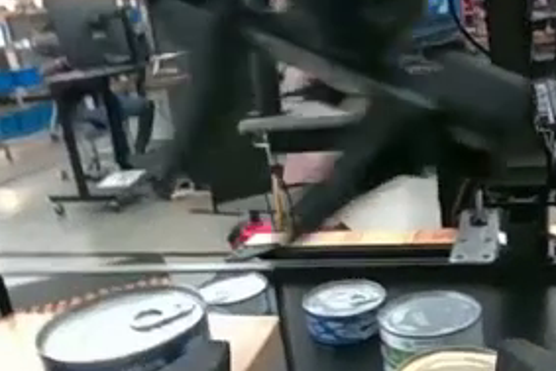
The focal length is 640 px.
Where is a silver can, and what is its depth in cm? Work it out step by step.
Location: (431, 318)
Edge pixels: (382, 349), (480, 305)
Size in the image = sqrt((480 - 382)^2 + (349 - 305)^2) = 107 px
Actual size: about 9.0 cm
Distance from the camera = focal length * actual size / size in the image = 640 * 9.0 / 107 = 53.8 cm
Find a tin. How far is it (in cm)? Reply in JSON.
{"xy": [112, 340], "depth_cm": 30.2}
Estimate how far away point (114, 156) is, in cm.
483.5
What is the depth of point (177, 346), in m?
0.297
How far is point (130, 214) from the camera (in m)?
4.247
